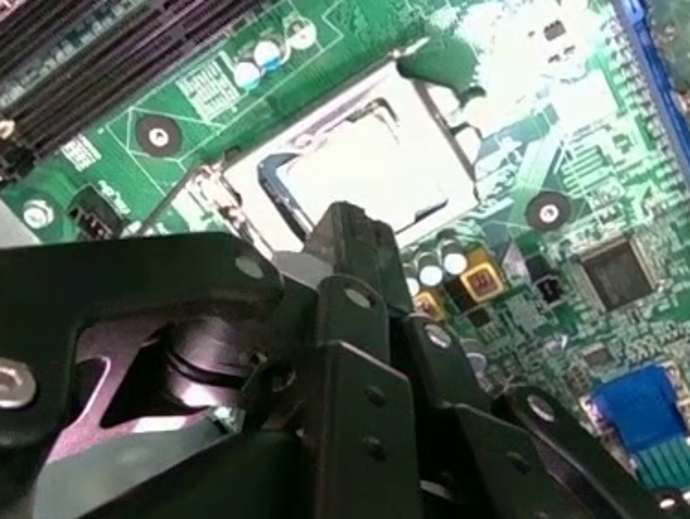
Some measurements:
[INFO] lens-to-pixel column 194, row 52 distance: 17 cm
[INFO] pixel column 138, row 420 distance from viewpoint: 10 cm
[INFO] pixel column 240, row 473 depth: 8 cm
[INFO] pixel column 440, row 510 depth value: 9 cm
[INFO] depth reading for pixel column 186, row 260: 11 cm
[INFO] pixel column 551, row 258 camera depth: 21 cm
